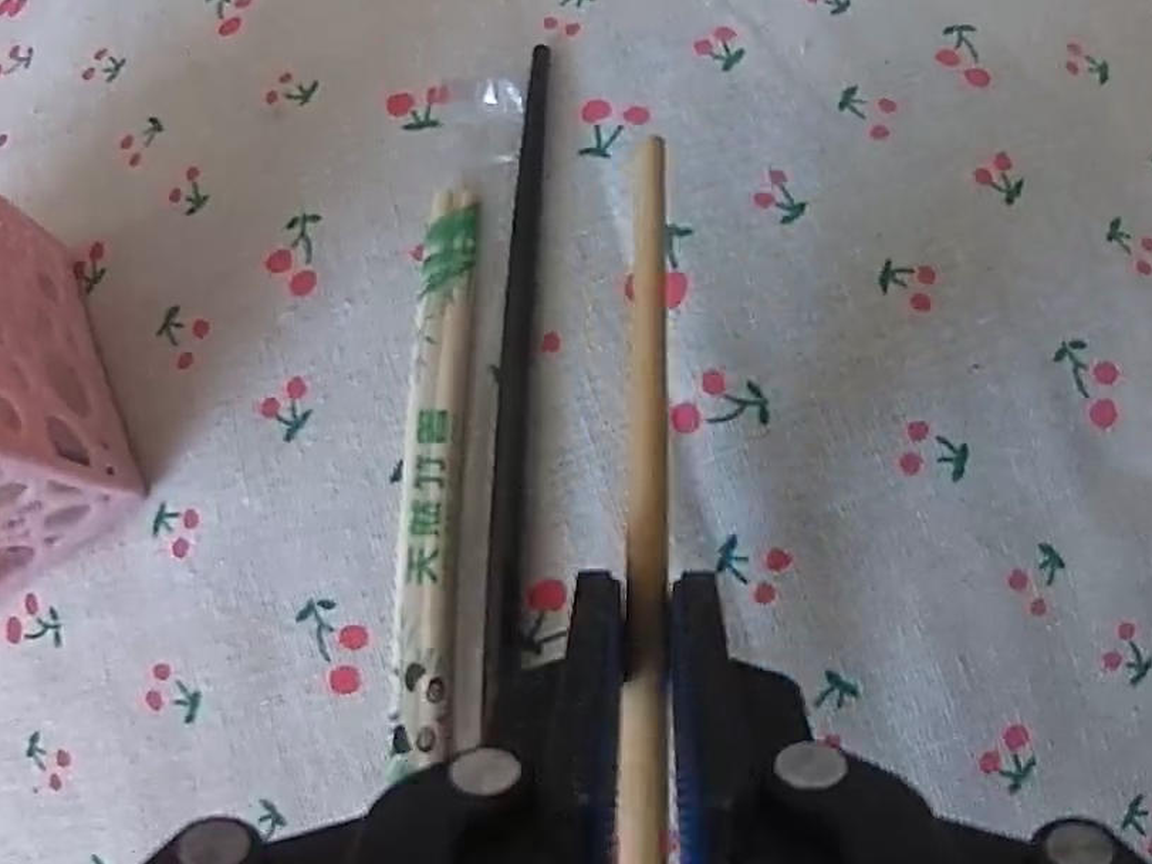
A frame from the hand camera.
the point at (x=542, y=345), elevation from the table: 0.0 centimeters
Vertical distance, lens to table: 15.0 centimeters
